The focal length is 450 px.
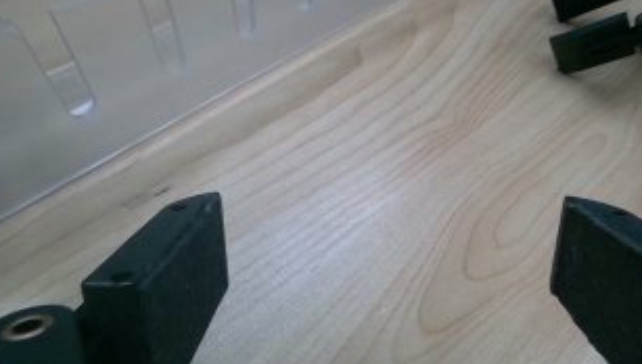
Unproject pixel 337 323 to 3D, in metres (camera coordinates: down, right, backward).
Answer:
(0.049, 0.006, -0.154)

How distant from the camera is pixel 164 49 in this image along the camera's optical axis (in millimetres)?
178

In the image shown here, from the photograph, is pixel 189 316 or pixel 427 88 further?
pixel 427 88

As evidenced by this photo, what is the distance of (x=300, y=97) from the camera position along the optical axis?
0.227 m

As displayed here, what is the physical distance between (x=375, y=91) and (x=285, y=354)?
0.143 meters

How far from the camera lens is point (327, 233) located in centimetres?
17.7

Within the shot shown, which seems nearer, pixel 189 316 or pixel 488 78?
pixel 189 316

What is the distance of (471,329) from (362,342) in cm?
4.0

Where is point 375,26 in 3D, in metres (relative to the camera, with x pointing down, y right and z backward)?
(-0.094, 0.033, -0.276)

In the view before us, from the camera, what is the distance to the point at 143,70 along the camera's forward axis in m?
0.176

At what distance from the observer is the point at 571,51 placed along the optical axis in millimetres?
252

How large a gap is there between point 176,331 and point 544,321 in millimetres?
138

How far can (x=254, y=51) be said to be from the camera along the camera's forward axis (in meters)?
0.217

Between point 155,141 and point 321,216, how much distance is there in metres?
0.080

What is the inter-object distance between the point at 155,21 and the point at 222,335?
0.114m

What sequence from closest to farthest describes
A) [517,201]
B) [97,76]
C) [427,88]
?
[97,76], [517,201], [427,88]

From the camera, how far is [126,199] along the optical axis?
179 millimetres

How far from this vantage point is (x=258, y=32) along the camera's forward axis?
213 millimetres

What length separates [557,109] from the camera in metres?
0.241

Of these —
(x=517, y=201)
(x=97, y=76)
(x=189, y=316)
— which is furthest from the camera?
(x=517, y=201)

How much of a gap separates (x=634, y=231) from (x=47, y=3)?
226 mm

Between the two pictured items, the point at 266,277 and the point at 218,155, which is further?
the point at 218,155

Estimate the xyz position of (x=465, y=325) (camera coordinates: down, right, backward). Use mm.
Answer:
(51, 51, -156)
